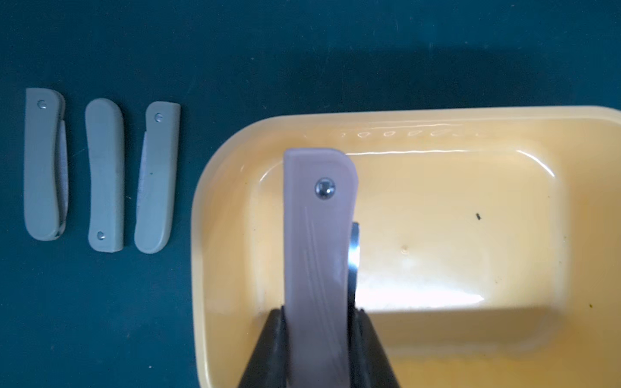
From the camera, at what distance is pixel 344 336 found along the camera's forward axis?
0.281 ft

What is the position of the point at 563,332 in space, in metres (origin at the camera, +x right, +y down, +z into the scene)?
(0.162, 0.083, 0.186)

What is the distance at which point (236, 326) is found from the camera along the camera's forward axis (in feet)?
0.624

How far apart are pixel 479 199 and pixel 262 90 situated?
164 millimetres

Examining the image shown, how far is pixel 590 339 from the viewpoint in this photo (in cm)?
17.2

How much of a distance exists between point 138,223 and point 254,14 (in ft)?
0.520

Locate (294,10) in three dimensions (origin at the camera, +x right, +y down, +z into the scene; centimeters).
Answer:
(-1.1, -12.0, 19.2)

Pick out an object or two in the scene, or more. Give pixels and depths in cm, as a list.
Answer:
- pale pink folded fruit knife (316, 238): 8.2 cm
- shallow yellow plastic storage box (612, 252): 15.7 cm

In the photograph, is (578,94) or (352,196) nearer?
(352,196)

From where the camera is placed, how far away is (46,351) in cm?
23.0

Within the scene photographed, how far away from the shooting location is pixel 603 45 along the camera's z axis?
18.0 cm

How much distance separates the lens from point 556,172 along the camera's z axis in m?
0.181

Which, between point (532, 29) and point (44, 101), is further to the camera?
point (44, 101)

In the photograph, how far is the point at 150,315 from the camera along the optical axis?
0.222 metres

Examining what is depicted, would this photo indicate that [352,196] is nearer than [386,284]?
Yes

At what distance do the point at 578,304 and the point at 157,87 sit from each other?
310 mm

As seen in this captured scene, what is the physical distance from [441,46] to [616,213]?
13.5cm

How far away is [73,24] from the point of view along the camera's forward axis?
0.204 m
